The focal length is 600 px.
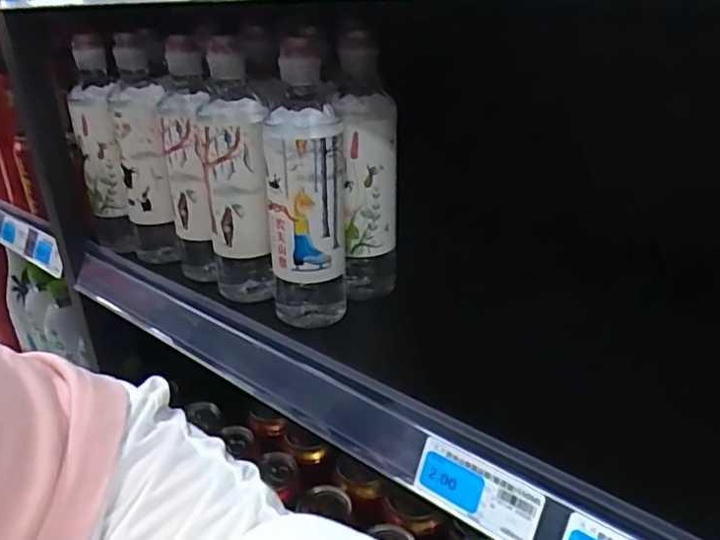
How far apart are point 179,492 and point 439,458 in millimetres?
197

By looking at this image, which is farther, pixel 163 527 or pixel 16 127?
pixel 16 127

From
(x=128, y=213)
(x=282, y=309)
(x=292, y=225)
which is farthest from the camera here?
(x=128, y=213)

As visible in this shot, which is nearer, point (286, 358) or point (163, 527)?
point (163, 527)

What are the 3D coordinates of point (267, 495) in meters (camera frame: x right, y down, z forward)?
(-0.038, 0.092, 0.244)

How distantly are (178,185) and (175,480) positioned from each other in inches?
13.61

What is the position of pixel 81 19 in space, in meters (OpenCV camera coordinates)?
(-0.238, -0.213, 0.499)

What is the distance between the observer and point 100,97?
1.784 ft

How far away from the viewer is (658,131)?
44.7cm

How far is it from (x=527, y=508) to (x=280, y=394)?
0.666 ft

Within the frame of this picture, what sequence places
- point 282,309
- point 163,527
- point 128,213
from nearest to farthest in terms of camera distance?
point 163,527 < point 282,309 < point 128,213

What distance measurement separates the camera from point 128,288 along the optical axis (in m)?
0.58

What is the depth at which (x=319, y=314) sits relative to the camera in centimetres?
51.5

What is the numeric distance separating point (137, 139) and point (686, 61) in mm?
436

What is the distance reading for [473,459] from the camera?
1.232 feet

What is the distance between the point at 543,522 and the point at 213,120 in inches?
14.28

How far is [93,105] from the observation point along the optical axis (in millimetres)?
537

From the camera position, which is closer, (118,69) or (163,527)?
(163,527)

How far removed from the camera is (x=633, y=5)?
345 millimetres

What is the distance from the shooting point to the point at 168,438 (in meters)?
0.25

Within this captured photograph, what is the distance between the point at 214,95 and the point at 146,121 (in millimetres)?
75

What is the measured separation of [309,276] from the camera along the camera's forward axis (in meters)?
0.48

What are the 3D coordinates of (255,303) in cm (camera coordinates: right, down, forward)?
(-9.6, 3.0, 54.6)
